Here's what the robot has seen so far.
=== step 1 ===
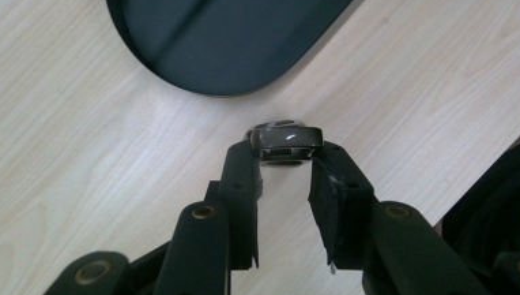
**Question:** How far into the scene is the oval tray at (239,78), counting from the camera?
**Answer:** 231 mm.

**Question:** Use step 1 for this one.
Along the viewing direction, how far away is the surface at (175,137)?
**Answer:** 232 mm.

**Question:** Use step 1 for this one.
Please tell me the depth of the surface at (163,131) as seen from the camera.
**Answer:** 230 mm.

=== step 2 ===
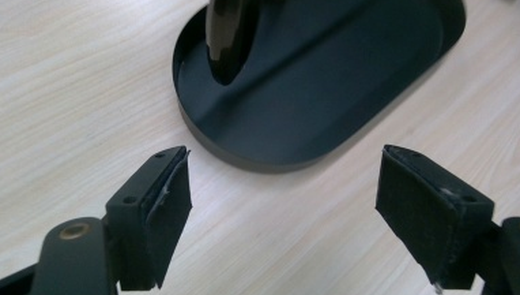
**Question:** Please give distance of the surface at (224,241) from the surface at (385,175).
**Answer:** 138 mm.

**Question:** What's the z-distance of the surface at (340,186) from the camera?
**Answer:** 234 mm.

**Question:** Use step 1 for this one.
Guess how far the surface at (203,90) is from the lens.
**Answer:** 230 mm.

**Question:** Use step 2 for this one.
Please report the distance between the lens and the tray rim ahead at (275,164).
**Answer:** 227 mm.

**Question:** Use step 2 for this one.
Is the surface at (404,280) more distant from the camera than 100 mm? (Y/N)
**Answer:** Y.

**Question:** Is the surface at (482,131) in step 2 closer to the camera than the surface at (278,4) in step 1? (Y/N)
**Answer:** N.

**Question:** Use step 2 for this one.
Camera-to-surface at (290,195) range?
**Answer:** 224 mm.

